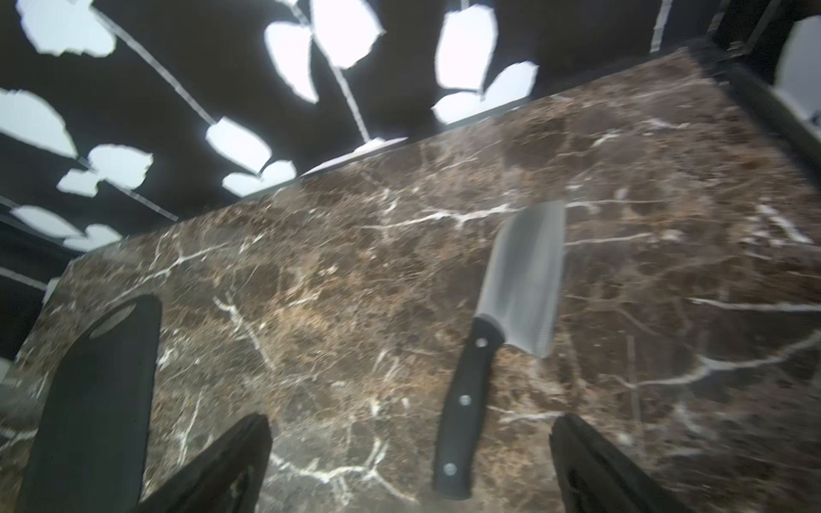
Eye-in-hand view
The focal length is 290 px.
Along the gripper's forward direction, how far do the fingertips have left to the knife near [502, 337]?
12.5 cm
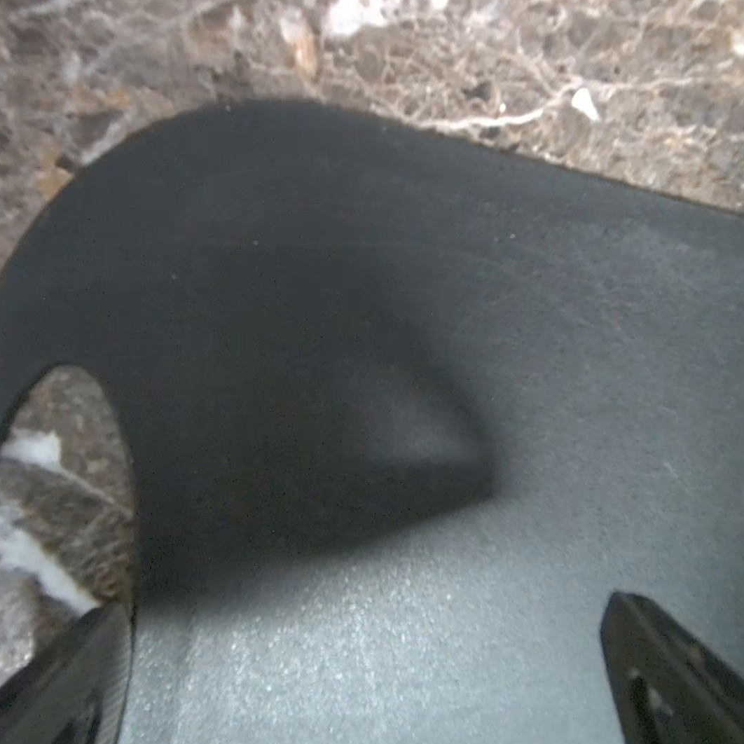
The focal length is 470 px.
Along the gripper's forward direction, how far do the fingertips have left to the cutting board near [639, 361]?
5.1 cm
